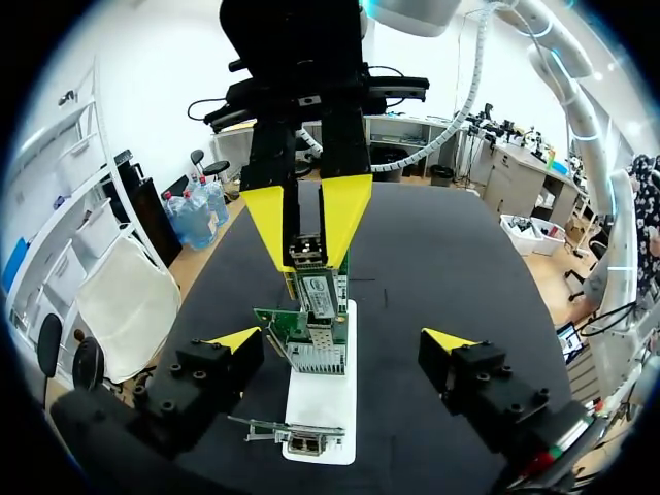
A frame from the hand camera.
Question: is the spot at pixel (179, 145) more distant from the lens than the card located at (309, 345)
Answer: yes

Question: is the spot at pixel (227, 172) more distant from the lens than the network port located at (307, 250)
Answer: yes

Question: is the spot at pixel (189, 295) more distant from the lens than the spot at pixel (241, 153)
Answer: no

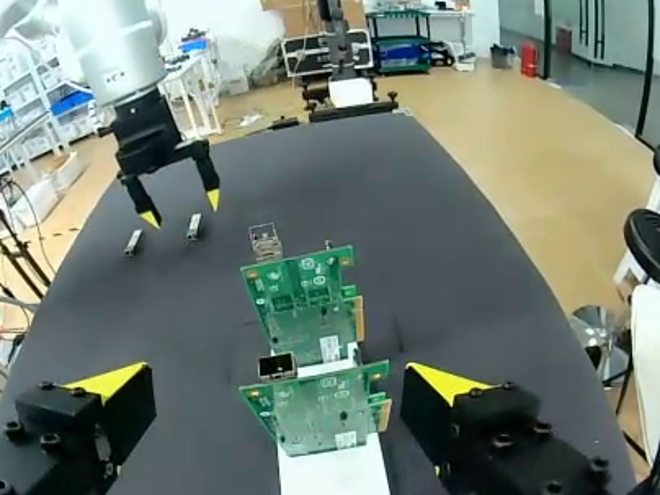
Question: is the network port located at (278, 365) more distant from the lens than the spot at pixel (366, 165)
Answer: no

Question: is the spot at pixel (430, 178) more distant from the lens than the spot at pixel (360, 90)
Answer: no

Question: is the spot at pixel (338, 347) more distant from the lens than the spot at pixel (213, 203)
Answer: no

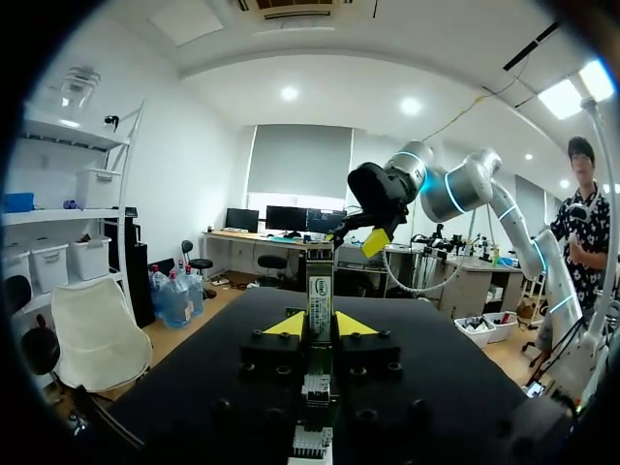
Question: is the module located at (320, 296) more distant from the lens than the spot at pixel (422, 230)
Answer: no

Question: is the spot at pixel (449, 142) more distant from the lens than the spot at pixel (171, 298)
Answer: yes

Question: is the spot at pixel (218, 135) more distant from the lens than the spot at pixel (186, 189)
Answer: yes

